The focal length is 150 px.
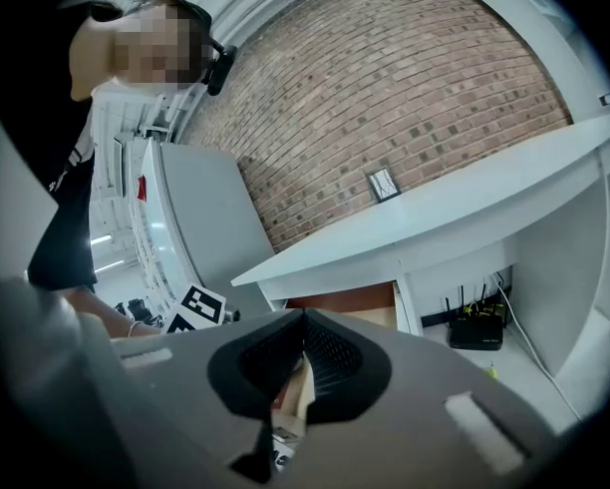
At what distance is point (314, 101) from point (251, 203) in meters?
0.726

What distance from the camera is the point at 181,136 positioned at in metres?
1.324

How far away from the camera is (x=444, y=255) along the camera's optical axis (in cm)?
17.4

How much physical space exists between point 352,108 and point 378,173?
1.183 ft

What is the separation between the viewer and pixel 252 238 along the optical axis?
34.17 inches

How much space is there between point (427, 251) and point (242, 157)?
46.98 inches

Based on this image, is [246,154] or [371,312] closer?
[371,312]

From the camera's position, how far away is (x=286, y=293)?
1.112 feet

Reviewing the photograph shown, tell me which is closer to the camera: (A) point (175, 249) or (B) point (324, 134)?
(A) point (175, 249)

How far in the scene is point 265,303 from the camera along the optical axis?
0.795 m

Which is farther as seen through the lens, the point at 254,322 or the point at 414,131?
the point at 414,131

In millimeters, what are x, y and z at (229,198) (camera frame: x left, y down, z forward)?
(442, -268, 801)

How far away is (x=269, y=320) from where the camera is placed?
9.0 centimetres

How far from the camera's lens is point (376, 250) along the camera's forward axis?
0.212 meters

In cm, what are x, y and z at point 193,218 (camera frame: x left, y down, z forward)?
(51.5, -11.7, 59.6)

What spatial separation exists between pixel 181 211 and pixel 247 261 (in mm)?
414

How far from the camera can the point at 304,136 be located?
71.4 cm
